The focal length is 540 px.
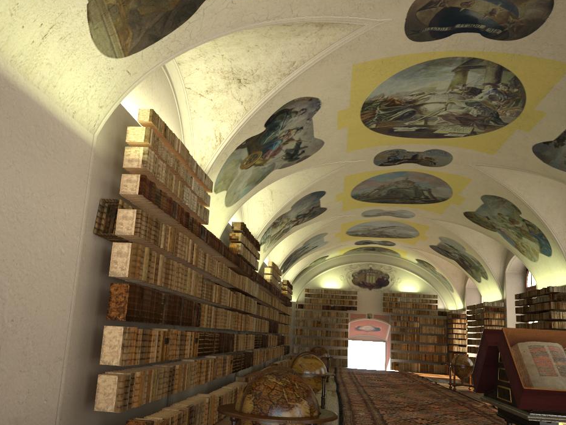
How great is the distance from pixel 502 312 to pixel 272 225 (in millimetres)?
12929

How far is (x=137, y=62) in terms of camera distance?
722 cm

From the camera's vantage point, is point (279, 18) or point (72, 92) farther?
point (279, 18)

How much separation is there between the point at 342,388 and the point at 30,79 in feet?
54.2

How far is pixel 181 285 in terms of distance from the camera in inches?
369

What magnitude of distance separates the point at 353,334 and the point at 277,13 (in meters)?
31.5

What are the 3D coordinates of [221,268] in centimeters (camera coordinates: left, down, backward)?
(144, 132, -1270)

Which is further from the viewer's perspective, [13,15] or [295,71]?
[295,71]

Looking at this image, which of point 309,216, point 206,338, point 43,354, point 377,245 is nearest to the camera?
point 43,354

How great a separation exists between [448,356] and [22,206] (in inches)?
1283

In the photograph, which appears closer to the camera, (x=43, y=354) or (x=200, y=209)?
(x=43, y=354)

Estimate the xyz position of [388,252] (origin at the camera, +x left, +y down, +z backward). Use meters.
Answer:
(-6.87, 2.62, -35.53)

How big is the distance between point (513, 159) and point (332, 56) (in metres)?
7.76

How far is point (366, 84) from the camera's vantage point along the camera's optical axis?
12053 mm

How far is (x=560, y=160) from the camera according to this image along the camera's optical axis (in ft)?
47.1

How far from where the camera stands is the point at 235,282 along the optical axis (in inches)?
564

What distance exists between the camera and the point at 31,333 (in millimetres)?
5717

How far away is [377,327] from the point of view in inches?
1433

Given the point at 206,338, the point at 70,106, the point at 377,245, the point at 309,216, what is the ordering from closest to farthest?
the point at 70,106, the point at 206,338, the point at 309,216, the point at 377,245

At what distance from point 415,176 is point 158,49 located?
13.4m

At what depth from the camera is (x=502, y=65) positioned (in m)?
11.3

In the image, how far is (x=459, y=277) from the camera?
33.3 meters

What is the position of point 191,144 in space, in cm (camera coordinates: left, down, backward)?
(195, -144, -1155)
